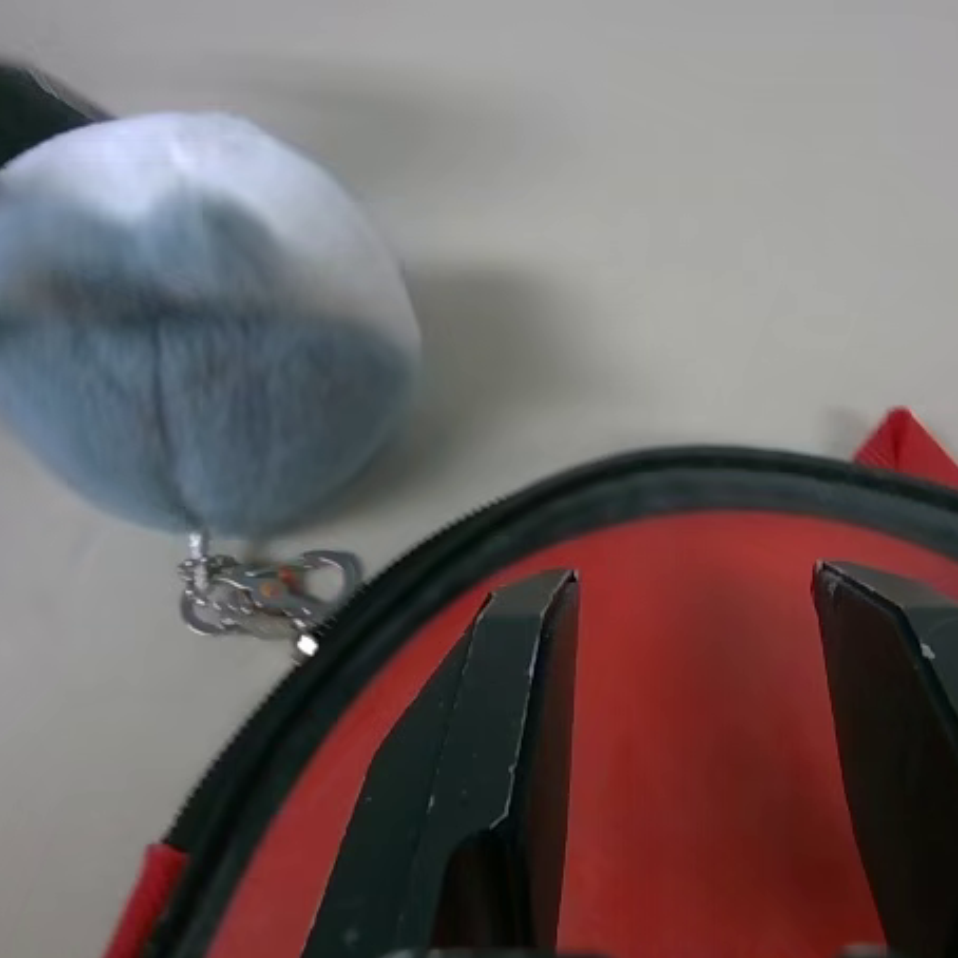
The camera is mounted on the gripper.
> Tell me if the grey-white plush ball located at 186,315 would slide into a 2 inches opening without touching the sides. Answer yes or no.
No
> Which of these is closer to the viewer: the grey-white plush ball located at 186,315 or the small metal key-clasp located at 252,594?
The grey-white plush ball
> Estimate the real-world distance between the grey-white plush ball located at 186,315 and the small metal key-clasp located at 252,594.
5.9 centimetres
